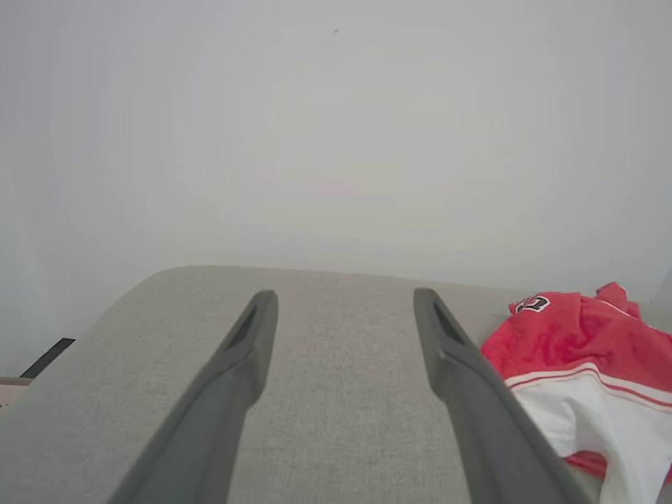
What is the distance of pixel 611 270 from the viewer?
696 mm

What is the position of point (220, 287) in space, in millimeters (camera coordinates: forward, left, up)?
(470, 156, -47)

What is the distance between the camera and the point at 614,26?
485 mm

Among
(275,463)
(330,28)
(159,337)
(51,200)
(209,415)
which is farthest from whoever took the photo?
(51,200)

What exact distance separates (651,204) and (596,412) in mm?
615

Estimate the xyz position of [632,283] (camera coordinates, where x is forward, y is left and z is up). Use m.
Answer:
(0.708, -0.643, -0.069)

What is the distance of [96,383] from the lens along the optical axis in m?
0.311

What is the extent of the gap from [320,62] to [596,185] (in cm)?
54.5

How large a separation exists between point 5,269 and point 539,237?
0.995 m

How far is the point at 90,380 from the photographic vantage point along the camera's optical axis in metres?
0.315

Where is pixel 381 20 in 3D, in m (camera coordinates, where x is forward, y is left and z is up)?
(0.487, -0.066, 0.339)

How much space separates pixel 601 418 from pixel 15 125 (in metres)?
0.843

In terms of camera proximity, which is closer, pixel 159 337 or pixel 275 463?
pixel 275 463

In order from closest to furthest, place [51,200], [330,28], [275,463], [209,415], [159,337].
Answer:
[209,415] → [275,463] → [159,337] → [330,28] → [51,200]

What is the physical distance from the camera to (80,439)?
26.1 cm

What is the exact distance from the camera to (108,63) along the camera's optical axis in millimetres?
510

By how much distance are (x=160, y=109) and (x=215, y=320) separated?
36.4 cm

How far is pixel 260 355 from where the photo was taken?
0.267 feet

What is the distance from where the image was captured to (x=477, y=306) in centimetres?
42.6

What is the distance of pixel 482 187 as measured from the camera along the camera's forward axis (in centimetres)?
60.9

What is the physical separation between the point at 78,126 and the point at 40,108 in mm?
61

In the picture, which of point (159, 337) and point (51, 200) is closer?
point (159, 337)

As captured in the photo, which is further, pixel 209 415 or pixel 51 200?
pixel 51 200
